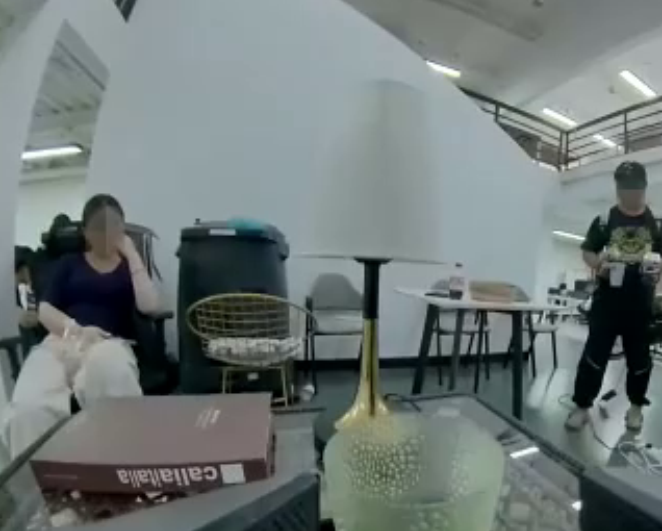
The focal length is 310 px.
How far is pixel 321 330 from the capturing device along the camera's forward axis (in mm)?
2150

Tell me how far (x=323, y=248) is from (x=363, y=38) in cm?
301.1

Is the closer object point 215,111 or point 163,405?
point 163,405

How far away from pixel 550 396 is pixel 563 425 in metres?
0.522

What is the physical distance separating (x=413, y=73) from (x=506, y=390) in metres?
2.853

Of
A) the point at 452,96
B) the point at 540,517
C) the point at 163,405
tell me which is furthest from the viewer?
the point at 452,96

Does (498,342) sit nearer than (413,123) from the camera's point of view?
No

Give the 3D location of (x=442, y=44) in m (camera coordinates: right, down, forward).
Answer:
(2.061, -5.034, 6.238)

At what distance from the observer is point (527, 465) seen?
0.254 metres

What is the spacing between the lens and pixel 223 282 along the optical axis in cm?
170.5

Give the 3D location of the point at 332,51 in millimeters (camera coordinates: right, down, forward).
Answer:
(-96, -1781, 2536)

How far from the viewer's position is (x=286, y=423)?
398mm

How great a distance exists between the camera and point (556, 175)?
450.9cm

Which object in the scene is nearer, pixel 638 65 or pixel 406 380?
pixel 406 380

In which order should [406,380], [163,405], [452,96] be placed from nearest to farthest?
[163,405] → [406,380] → [452,96]

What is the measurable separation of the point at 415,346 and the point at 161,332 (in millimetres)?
2115

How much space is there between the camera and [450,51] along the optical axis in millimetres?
6337

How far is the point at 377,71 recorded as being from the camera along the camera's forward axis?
2.586 metres

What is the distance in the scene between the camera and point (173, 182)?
240.9 cm

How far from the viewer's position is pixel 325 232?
0.278m

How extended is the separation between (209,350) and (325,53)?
2.437m

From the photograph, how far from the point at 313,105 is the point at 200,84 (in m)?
0.881

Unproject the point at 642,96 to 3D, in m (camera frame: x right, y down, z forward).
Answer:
(6.436, -4.369, 4.577)
